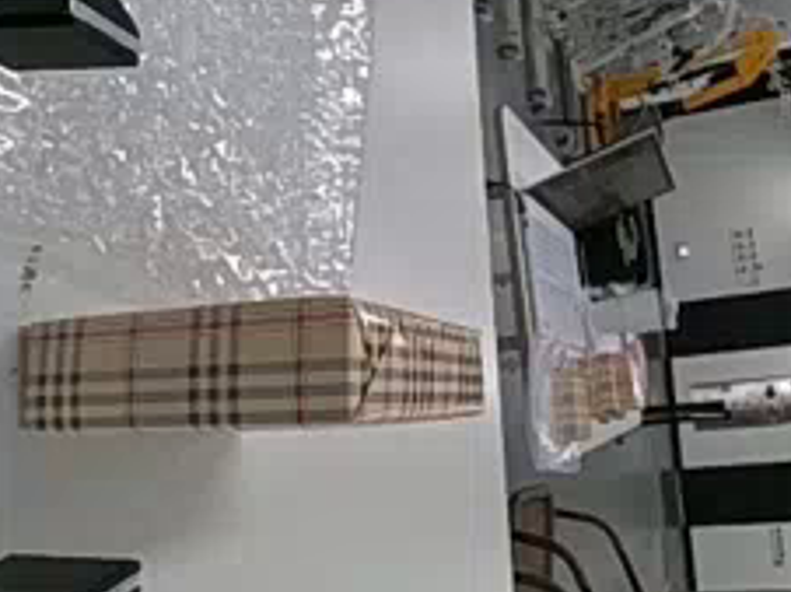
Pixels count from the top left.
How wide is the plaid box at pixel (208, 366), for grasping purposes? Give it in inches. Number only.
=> 1.2
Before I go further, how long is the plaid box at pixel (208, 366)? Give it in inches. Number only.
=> 5.4
